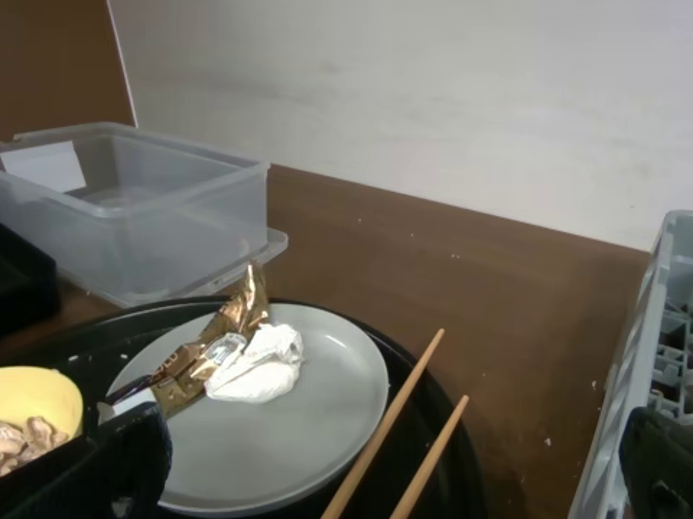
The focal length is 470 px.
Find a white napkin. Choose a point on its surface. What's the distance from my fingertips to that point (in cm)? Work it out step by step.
Where the fingertips would meet: at (387, 429), depth: about 9.5 cm
White napkin: at (256, 375), depth: about 31.1 cm
Forward = object depth - fingertip depth = 31.1 - 9.5 = 21.6 cm
Right of the fingertips: about -8.8 cm
Down from the fingertips: about 4.4 cm
Distance = sqrt(forward^2 + right^2 + down^2) = sqrt(21.6^2 + (-8.8)^2 + 4.4^2) = 23.7 cm
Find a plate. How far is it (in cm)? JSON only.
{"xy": [259, 453], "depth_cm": 29.2}
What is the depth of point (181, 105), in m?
0.915
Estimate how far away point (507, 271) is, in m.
0.519
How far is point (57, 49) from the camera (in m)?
0.853
